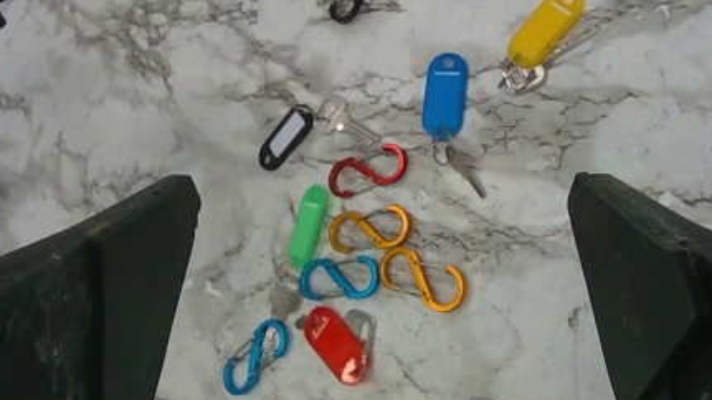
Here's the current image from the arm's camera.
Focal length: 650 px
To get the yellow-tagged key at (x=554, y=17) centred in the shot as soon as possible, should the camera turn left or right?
right

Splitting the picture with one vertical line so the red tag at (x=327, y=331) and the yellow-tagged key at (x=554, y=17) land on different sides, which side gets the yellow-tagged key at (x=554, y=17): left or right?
right

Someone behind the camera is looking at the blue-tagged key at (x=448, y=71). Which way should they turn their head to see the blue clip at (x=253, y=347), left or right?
left

